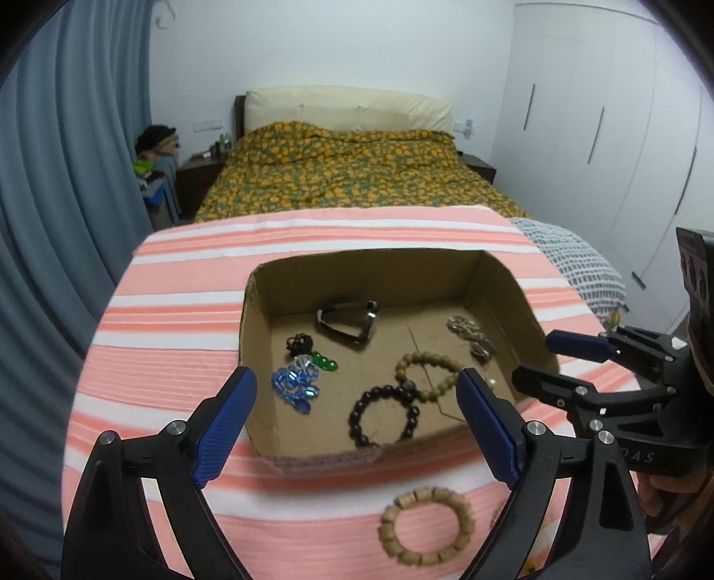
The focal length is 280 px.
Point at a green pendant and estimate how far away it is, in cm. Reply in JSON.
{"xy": [325, 363], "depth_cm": 29.3}
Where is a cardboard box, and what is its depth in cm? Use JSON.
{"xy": [420, 287], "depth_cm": 34.8}
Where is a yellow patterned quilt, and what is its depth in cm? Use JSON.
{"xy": [284, 166], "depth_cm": 157.3}
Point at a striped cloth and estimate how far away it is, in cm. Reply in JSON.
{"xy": [164, 347], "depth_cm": 28.9}
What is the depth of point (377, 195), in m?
1.319
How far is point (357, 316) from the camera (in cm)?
34.2
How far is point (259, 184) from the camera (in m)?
1.357
